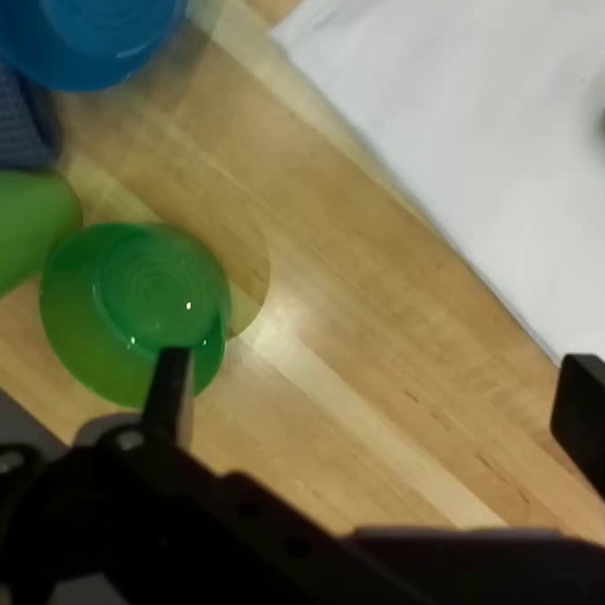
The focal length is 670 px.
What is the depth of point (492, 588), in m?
0.084
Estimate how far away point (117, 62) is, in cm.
36.9
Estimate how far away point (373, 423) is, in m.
0.427
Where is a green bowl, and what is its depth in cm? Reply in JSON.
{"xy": [136, 297], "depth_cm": 44.0}
